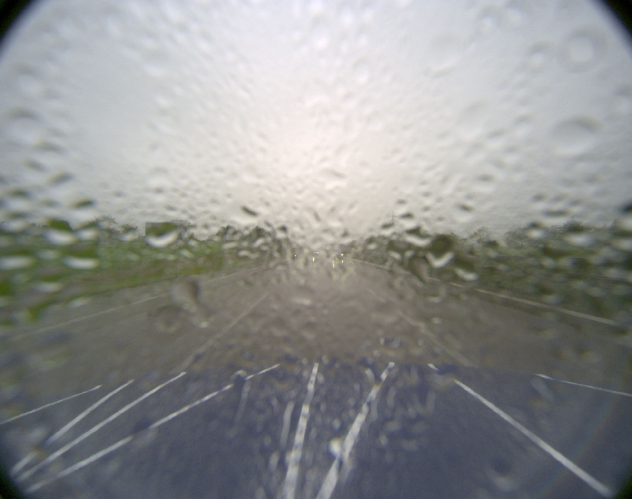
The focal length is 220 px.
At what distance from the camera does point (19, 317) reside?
653 cm

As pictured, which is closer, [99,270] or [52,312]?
[52,312]

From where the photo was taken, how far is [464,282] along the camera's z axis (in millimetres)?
9778

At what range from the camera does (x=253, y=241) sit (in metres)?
52.0

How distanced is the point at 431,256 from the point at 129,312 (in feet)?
47.8

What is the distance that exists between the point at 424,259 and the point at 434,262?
1287 millimetres

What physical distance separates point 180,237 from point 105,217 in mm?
54643

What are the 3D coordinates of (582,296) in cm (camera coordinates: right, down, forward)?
(680, 114, 568)

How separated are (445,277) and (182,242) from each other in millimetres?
18605

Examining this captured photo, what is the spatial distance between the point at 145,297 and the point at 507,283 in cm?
1345

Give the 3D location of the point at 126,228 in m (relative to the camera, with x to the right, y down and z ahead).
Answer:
(-57.88, -7.11, 67.34)

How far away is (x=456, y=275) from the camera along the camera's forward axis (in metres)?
10.5

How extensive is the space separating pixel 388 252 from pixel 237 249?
96.5 feet

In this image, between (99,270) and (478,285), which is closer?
(478,285)

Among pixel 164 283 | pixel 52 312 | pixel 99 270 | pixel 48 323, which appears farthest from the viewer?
pixel 99 270

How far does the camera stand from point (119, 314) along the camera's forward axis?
618 centimetres

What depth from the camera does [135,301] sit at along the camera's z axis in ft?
26.0

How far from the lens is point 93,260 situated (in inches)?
821

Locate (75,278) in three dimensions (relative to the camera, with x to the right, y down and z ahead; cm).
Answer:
(-1406, 157, 1293)

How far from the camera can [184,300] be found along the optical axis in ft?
26.1

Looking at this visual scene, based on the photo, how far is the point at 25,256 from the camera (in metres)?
22.8

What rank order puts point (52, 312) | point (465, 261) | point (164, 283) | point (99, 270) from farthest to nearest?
1. point (99, 270)
2. point (164, 283)
3. point (465, 261)
4. point (52, 312)
